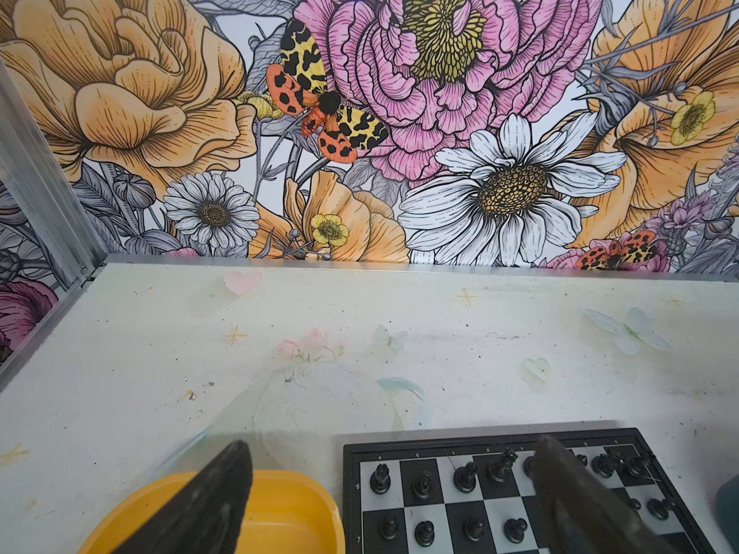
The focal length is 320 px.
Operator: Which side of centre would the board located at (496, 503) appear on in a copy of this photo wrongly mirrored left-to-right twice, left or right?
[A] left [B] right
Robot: B
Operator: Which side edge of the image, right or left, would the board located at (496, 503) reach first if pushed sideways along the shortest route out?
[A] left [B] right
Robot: B
